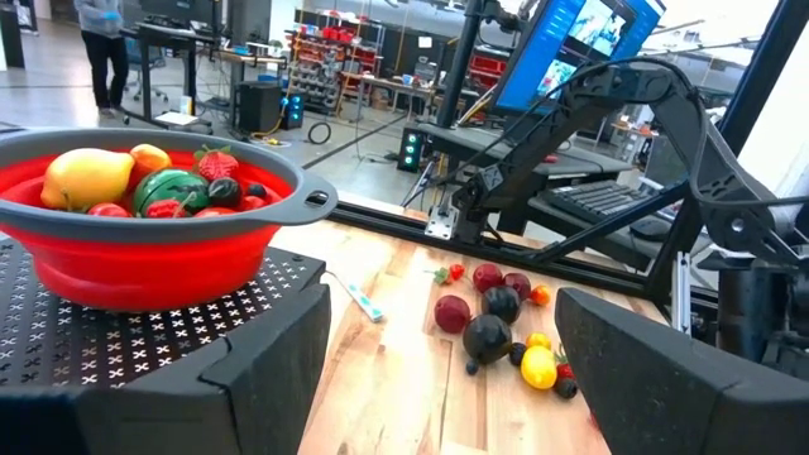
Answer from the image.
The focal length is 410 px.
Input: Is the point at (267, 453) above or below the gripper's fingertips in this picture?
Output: below
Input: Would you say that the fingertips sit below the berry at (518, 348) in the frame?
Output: no
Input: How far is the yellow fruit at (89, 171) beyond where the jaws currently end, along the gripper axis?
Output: around 7 inches
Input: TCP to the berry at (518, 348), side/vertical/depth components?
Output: right by 5 inches / down by 10 inches / forward by 13 inches
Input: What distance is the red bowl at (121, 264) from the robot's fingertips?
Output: around 7 inches
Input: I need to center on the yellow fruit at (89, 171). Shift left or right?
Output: left
